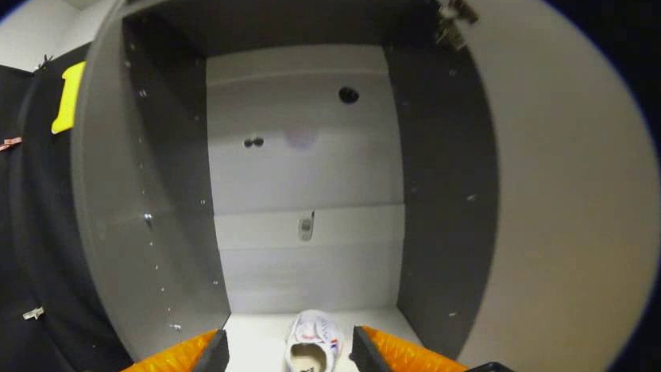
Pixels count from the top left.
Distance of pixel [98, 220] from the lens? About 14.4 cm.
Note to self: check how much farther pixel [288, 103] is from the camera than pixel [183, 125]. About 11.4 cm.
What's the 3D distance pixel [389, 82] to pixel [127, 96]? About 42.2 cm.
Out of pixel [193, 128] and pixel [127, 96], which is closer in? Pixel [127, 96].
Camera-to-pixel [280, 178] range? About 44.1 cm.
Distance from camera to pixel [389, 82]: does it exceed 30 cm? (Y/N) Y.
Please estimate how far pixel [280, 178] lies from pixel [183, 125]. About 19.2 cm.
